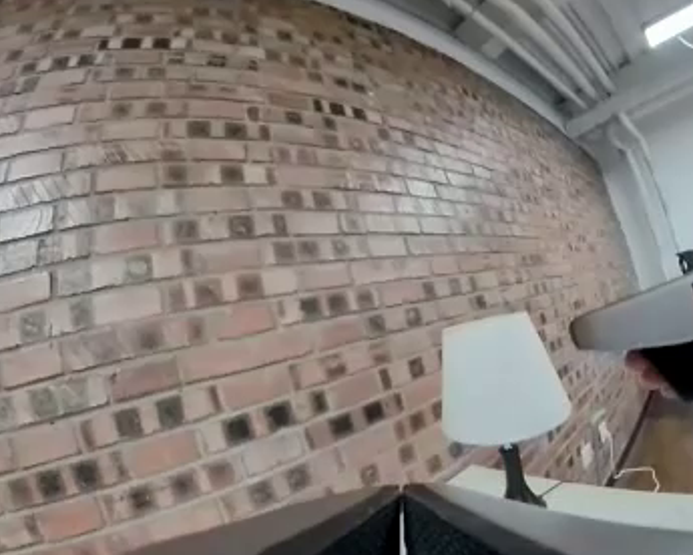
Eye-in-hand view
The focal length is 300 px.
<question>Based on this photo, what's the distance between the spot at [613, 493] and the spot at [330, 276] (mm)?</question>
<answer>The straight-line distance between the spot at [613, 493] and the spot at [330, 276] is 670 millimeters.</answer>
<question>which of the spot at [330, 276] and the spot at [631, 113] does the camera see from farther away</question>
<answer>Measured from the camera, the farther of the spot at [330, 276] and the spot at [631, 113] is the spot at [631, 113].</answer>
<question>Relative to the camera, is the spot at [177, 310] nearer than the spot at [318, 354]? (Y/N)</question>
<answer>Y</answer>
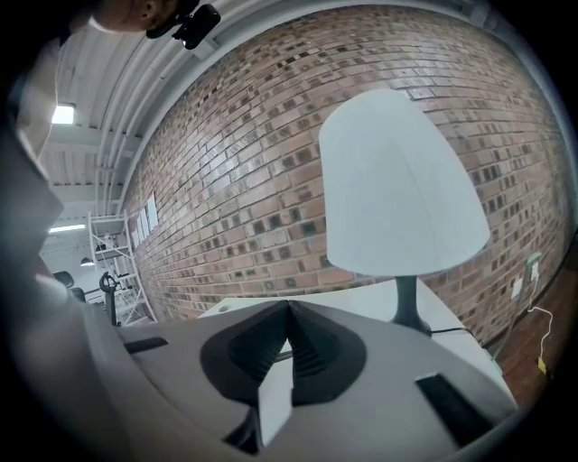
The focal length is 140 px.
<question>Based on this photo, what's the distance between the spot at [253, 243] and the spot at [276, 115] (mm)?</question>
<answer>The straight-line distance between the spot at [253, 243] and the spot at [276, 115] is 508 millimeters.</answer>
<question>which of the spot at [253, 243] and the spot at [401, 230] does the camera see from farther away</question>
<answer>Measured from the camera, the farther of the spot at [253, 243] and the spot at [401, 230] is the spot at [253, 243].</answer>
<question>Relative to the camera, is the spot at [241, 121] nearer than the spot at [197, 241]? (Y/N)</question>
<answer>Y</answer>
